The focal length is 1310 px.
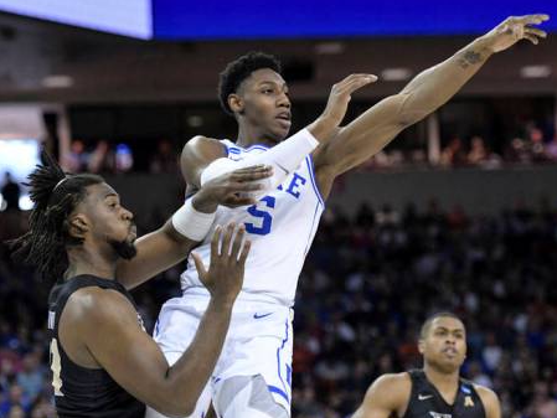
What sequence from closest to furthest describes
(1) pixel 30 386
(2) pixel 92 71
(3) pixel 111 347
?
(3) pixel 111 347, (1) pixel 30 386, (2) pixel 92 71

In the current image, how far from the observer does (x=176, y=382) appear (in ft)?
15.2

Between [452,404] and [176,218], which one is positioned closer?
[176,218]

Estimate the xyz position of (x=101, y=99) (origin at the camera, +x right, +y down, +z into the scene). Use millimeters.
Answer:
(-3485, -2149, 25998)

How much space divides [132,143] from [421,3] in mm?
7822

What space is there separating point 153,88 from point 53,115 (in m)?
2.00

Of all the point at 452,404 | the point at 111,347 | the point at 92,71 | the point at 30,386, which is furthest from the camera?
the point at 92,71

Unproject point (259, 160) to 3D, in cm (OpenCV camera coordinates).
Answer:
(-7, -19, 525)

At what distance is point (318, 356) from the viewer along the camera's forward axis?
58.9 ft

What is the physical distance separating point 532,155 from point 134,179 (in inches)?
287

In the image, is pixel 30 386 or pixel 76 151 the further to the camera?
pixel 76 151

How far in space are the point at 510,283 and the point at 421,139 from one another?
598 centimetres

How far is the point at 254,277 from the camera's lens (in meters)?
5.55

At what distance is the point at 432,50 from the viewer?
22.7 metres

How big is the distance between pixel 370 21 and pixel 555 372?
6.32 meters

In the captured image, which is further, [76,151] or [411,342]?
[76,151]

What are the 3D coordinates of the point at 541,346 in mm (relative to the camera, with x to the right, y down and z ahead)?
(3620, 1898, 17942)

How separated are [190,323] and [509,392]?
1175cm

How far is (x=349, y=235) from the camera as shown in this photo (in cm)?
2127

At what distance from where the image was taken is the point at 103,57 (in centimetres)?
2278

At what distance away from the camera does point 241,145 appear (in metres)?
5.97

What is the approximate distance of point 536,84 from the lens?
25825 millimetres

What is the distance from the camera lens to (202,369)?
4.64 m
